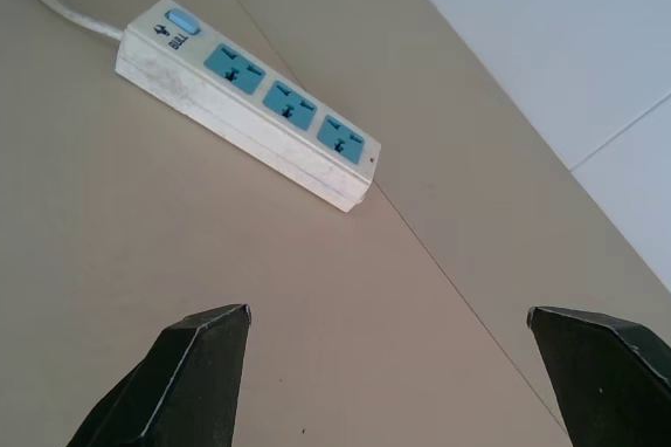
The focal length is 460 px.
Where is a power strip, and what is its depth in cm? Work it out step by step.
Position in the image: (173, 55)
Edges: (128, 26), (371, 180)
Size in pixels = √((371 − 128)² + (180 − 26)²) = 288 px
Physical size ≈ 17.7 cm
Depth = focal length × physical size / size in pixels = 460 × 17.7 / 288 = 28.3 cm
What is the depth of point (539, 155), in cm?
63.4
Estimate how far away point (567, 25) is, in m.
0.580
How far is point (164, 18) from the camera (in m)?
0.289
